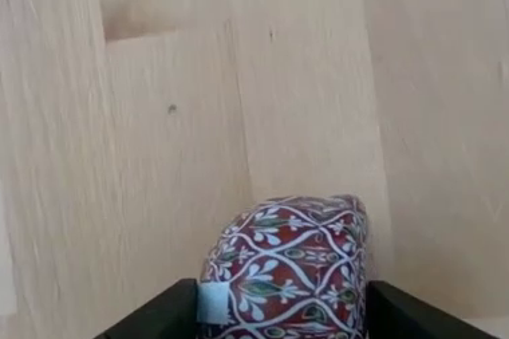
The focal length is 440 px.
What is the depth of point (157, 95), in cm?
15.6
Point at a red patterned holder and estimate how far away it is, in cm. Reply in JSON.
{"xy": [285, 312], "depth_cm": 9.1}
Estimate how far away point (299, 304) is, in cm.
9.2
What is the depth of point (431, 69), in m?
0.147
